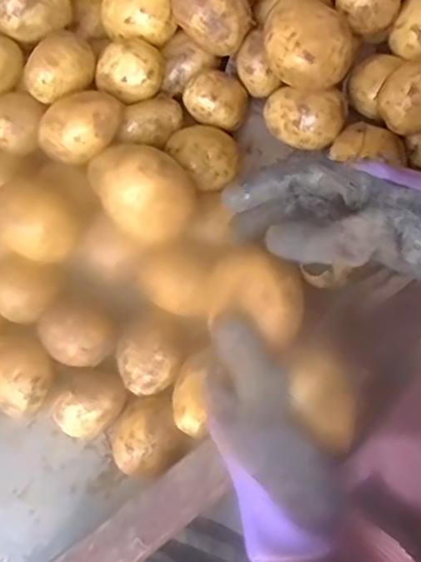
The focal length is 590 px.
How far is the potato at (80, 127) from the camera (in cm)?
48.3
